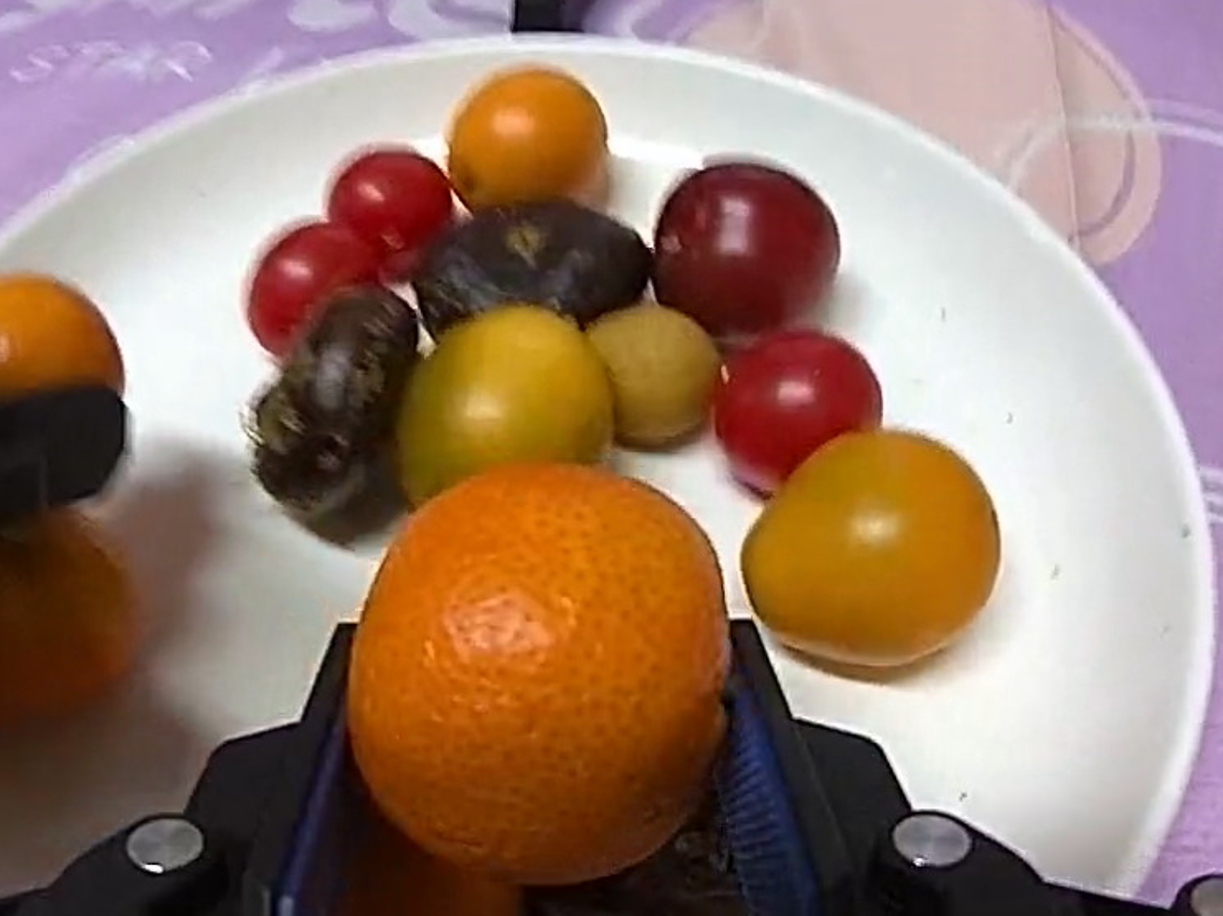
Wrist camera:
> How broad is the small orange fruit @ (x=543, y=639)?
3.8 cm
> Say the depth of the red tomato @ (x=791, y=393).
17.3 cm
> I need to know which of the small orange fruit @ (x=543, y=639) and the dark brown fruit @ (x=570, y=259) is farther from the camera.
the dark brown fruit
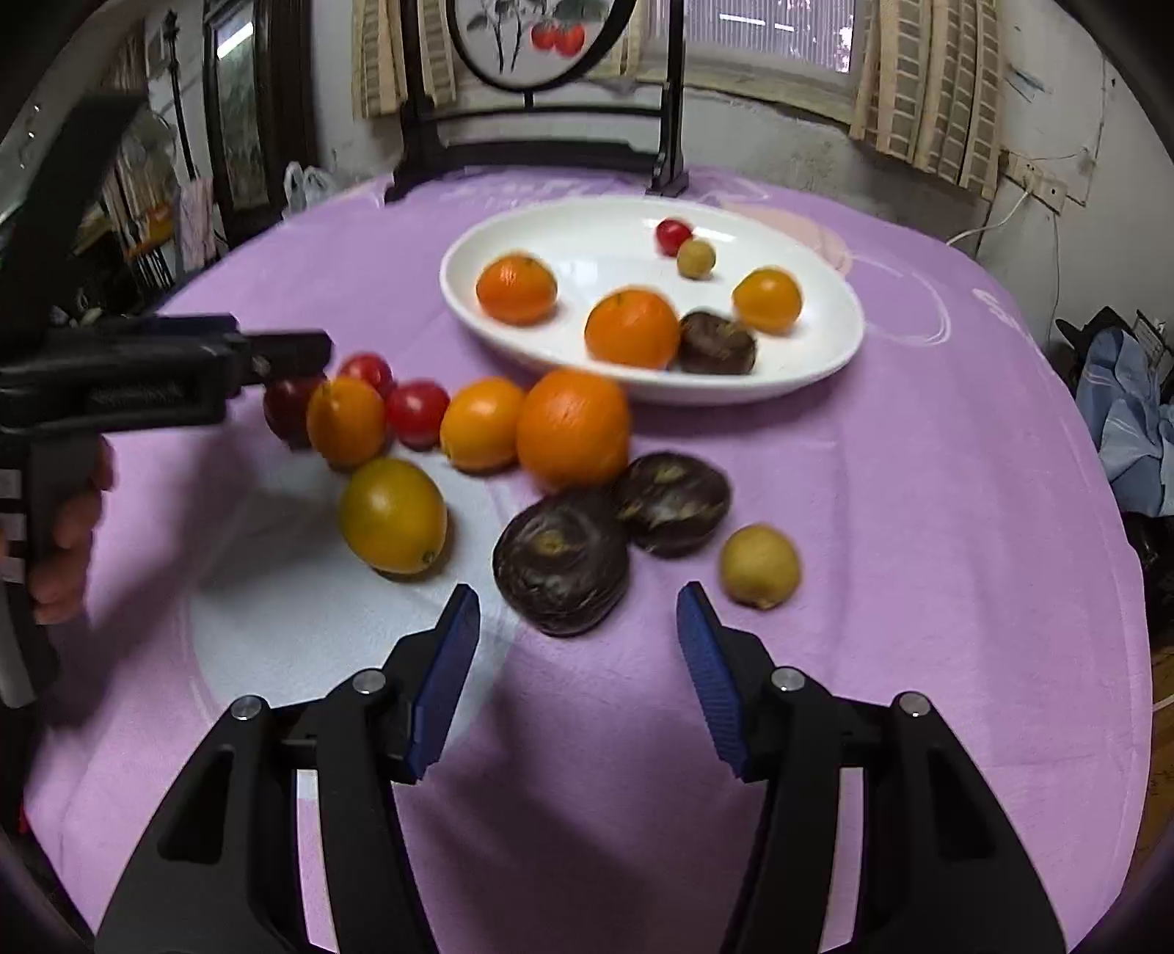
> How broad is the dark wrinkled fruit @ (x=560, y=558)?
4.2 cm
> Say the depth of the yellow fruit @ (x=393, y=514).
13.4 cm
> I need to know which of the white plate @ (x=596, y=246) and the dark wrinkled fruit @ (x=560, y=558) is farther from the camera.
the white plate
